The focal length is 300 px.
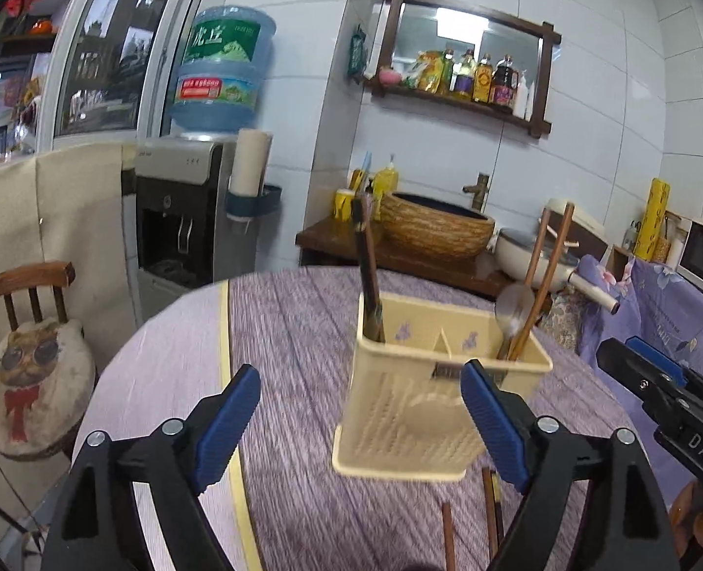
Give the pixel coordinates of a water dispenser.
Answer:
(182, 215)

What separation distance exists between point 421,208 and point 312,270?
36.6cm

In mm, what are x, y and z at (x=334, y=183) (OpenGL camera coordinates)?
(-65, 377, -1064)

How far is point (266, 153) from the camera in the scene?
67.4cm

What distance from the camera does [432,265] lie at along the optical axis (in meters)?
0.803

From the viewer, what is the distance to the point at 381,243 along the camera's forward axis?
2.942ft

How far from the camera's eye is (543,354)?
0.184 metres

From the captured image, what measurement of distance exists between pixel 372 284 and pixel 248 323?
0.257m

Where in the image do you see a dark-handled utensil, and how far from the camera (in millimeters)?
(366, 269), 216 millimeters

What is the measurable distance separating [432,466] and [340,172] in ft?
3.485

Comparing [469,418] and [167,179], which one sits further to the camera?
[167,179]

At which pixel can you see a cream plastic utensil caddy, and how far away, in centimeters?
(422, 395), 18.2 centimeters

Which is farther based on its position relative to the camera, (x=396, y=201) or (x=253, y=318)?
(x=396, y=201)

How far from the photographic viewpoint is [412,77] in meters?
0.915

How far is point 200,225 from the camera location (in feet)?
2.276

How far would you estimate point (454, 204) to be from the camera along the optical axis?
1137 millimetres

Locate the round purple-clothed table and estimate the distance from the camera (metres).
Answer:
(300, 347), 0.393 metres

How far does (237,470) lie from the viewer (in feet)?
0.698

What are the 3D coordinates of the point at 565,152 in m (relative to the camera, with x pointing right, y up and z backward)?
(0.887, 0.555, -0.927)

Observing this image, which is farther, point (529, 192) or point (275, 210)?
point (529, 192)

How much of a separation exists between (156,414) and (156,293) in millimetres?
708

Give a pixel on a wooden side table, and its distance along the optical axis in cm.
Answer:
(408, 259), 81.7 cm

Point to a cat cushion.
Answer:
(30, 376)
